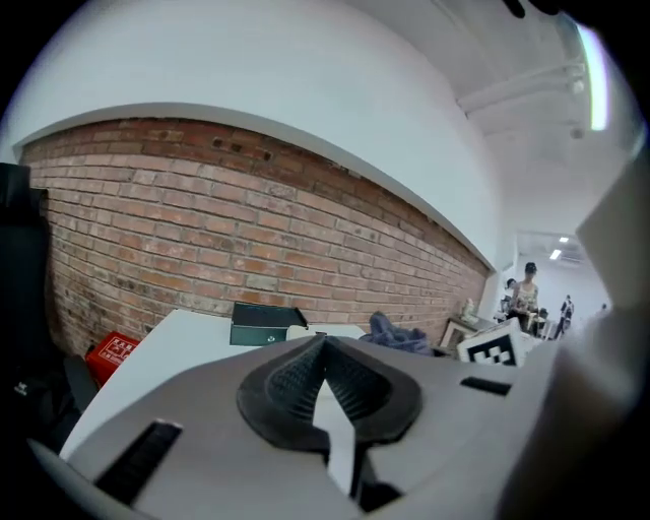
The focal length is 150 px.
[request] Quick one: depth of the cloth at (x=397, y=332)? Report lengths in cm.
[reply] around 22.1 cm
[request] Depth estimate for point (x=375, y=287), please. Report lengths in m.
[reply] around 0.756 m
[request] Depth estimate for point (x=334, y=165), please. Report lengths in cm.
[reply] around 58.5 cm
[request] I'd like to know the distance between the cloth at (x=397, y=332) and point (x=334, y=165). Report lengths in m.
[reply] around 0.637 m
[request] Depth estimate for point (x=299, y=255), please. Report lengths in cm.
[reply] around 58.9 cm
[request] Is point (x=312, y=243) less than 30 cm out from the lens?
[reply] no
